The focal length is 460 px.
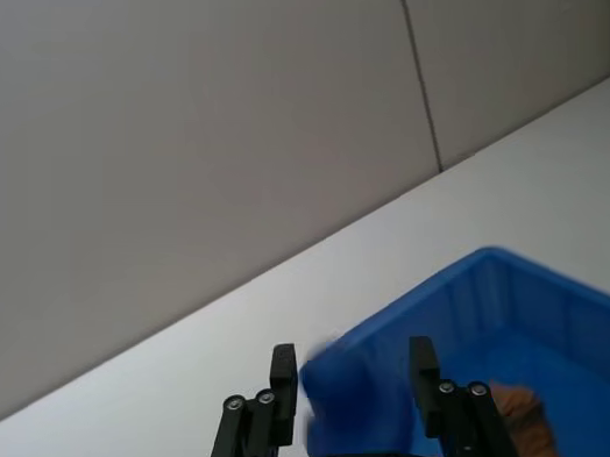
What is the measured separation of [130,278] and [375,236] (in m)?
0.271

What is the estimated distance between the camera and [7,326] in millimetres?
447

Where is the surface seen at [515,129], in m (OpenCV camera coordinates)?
(0.319, -0.150, 0.673)

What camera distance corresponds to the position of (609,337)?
10.30 inches

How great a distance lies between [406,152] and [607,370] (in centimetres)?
38.1

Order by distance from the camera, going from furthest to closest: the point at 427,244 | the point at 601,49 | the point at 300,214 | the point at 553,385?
the point at 601,49 → the point at 300,214 → the point at 427,244 → the point at 553,385

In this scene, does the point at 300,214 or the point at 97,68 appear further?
the point at 300,214

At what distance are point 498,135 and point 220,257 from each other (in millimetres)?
442

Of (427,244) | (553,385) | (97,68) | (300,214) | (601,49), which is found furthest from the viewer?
(601,49)

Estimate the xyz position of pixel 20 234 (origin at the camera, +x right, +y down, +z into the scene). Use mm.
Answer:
(-259, 5, 429)

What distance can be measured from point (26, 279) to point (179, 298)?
5.79 inches

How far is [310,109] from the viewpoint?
0.523 m

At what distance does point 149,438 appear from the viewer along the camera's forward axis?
379 millimetres

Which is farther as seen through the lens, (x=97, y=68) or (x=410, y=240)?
(x=410, y=240)

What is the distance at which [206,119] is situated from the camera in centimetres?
47.5

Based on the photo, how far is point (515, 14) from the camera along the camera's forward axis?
1.984 feet

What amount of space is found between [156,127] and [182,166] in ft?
0.154

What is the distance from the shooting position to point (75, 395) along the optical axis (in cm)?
45.8

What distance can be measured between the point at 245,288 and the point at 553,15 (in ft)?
1.914

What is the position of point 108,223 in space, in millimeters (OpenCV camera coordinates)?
(-193, -5, 461)

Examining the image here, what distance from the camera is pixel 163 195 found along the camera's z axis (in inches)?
18.82

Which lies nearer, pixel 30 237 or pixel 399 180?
pixel 30 237

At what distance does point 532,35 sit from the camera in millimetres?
629
